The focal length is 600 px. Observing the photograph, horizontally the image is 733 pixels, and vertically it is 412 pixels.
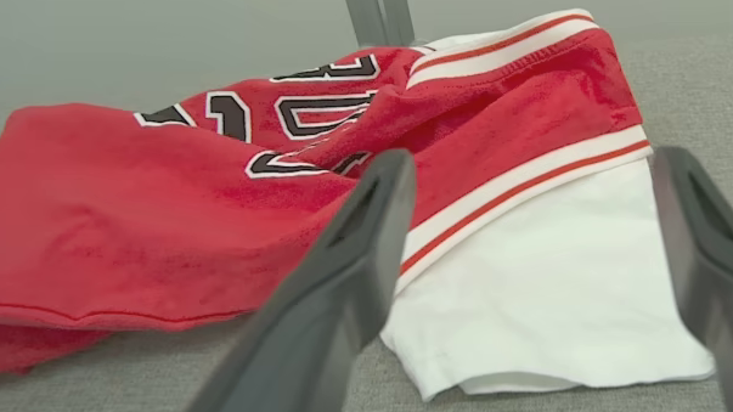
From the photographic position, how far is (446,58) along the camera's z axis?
0.280m

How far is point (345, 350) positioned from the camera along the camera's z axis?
0.274 ft

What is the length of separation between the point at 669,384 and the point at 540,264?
0.225 feet

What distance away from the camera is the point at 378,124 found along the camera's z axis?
28.4 cm

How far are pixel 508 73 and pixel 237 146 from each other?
13.8 cm

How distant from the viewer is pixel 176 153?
0.329 meters

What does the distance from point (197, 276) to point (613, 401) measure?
169 millimetres

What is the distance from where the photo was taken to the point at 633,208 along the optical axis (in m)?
0.264

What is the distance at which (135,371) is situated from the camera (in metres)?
0.282

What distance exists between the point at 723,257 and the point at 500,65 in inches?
8.71

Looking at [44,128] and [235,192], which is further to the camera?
[44,128]

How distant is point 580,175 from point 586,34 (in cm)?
7.1

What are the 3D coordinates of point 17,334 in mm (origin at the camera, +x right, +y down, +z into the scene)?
(-135, 49, 280)

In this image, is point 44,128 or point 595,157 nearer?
point 595,157

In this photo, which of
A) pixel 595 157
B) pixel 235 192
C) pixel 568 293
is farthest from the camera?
pixel 235 192

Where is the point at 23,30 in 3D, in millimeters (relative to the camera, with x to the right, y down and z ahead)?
(-453, -239, 891)

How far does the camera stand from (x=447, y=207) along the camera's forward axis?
10.67 inches

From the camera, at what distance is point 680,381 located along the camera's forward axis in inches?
8.27

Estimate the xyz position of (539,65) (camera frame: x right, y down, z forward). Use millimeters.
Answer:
(84, -69, 283)

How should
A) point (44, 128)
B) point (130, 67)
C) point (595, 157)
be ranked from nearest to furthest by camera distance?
1. point (595, 157)
2. point (44, 128)
3. point (130, 67)

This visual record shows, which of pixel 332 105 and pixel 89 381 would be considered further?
pixel 332 105

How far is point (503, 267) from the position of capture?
25.5cm

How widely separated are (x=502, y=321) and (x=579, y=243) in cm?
5.2
